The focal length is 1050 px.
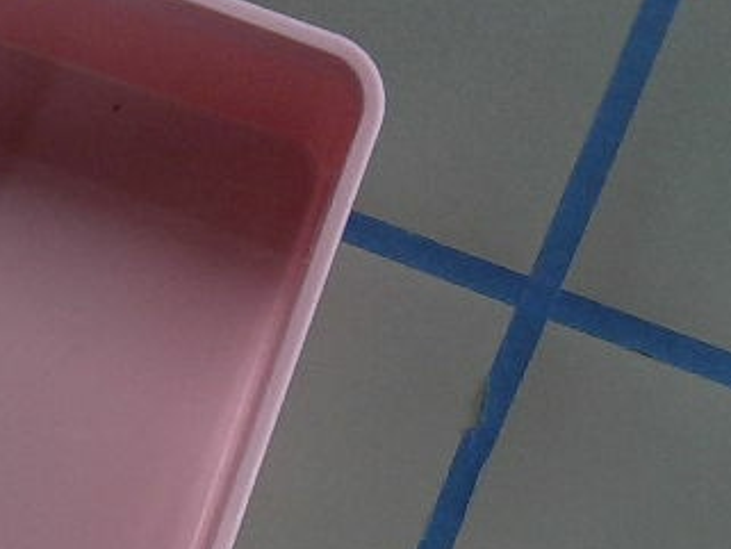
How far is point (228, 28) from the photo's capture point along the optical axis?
239 millimetres

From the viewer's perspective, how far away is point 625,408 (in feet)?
1.103

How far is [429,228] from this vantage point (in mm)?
334

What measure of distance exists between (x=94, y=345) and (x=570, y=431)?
15.2 cm

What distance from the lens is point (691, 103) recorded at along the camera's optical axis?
13.32 inches

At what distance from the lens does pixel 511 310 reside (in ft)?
1.098

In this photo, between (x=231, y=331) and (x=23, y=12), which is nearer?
(x=23, y=12)

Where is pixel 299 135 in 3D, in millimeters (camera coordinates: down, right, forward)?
(-41, -20, 320)

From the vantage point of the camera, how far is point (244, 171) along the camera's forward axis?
328mm

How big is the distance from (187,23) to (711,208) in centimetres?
17.6

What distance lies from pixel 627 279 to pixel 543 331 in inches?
1.17

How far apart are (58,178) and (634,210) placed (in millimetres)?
178

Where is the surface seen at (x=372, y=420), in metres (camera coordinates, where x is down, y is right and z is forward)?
(0.046, 0.002, 0.332)

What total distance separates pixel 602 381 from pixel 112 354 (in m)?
0.153

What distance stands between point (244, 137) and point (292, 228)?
0.104 ft

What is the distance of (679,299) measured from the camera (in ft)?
1.107

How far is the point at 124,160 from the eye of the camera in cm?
32.6

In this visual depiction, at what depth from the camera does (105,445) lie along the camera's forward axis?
1.067 feet

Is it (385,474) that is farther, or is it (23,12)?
(385,474)

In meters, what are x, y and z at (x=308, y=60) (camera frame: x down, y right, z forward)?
(-0.048, -0.013, 0.241)
